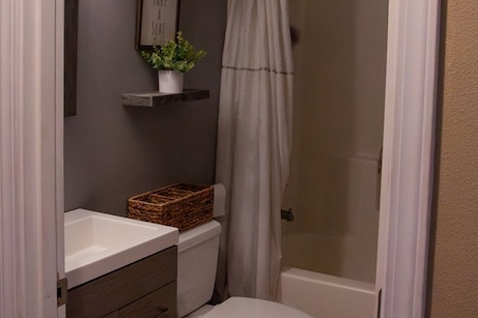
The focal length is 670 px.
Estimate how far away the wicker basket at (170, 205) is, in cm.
266.6
